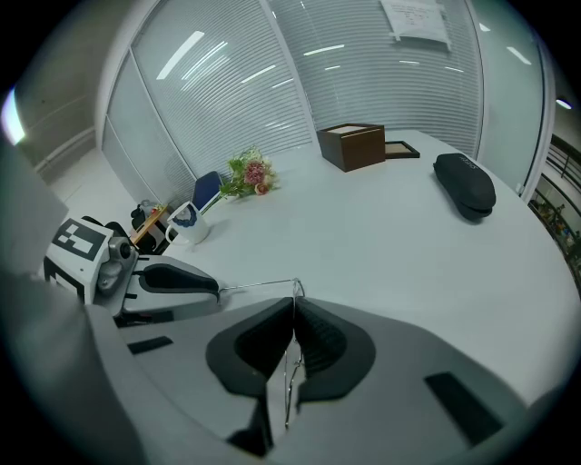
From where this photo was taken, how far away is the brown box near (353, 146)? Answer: 28.2 centimetres
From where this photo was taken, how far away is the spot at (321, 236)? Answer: 20.1 centimetres
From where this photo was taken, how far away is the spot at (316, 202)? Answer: 26.8 centimetres
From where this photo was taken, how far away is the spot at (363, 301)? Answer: 12.0 centimetres
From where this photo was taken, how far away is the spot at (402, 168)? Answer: 26.2 centimetres
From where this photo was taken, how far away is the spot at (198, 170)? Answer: 98.5 centimetres
